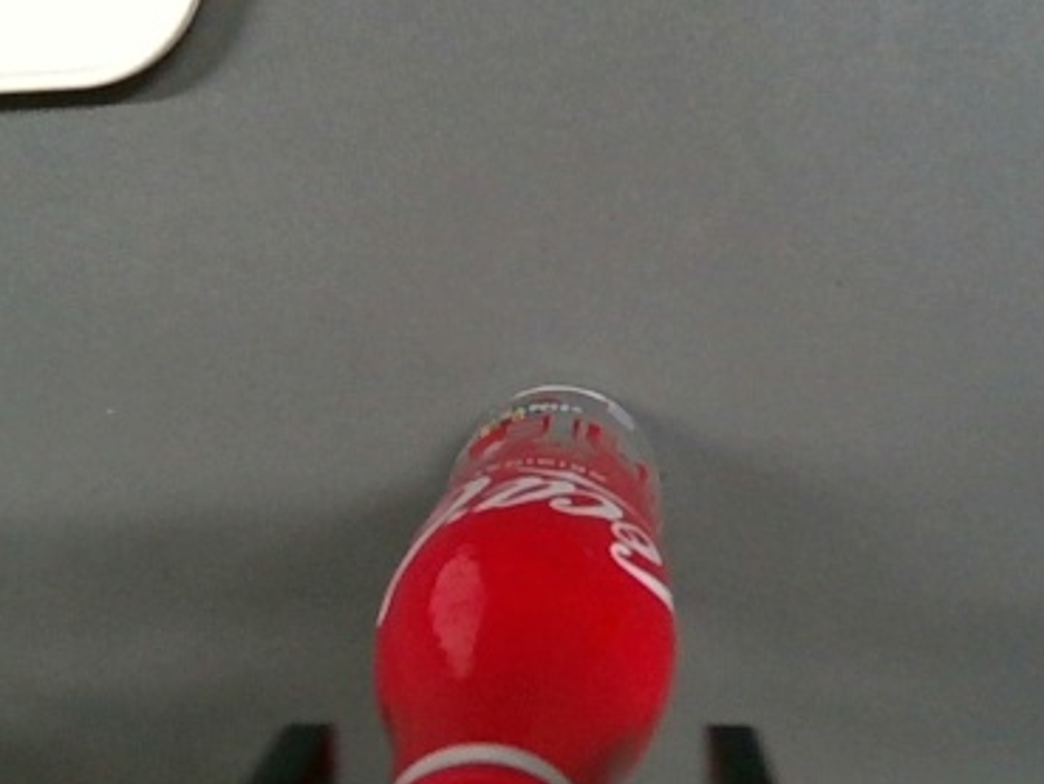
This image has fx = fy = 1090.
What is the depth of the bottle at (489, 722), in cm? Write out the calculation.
True span ≈ 4.2 cm
Opposite edges: (383, 710), (647, 741)
Span in the image = √((647 - 383)² + (741 - 710)²) = 266 px
Distance = focal length × true span / span in the image = 1090 × 4.2 / 266 = 17.2 cm
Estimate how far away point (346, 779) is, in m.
0.313
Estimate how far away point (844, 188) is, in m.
0.277
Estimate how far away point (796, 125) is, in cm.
27.4
